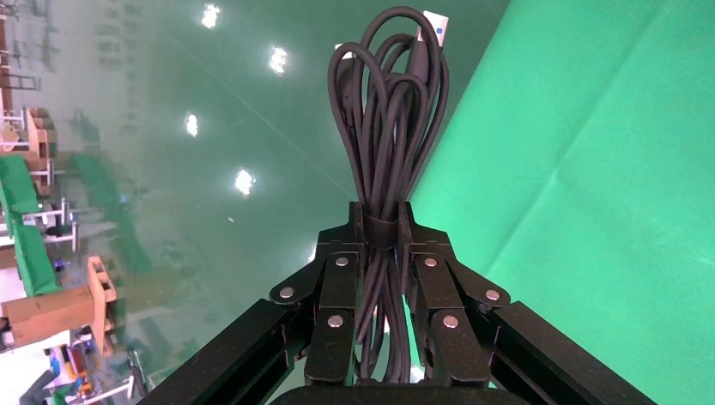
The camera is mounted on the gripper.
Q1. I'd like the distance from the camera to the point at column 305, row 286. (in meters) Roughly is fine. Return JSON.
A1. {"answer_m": 0.11}

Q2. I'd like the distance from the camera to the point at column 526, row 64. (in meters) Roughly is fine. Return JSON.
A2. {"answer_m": 0.33}

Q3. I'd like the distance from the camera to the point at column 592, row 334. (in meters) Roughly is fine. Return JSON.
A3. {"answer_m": 0.33}

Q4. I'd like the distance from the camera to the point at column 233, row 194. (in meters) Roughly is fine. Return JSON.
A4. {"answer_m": 0.69}

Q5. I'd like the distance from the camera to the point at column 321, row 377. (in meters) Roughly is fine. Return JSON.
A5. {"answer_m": 0.08}

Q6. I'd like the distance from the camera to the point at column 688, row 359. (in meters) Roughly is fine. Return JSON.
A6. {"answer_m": 0.29}

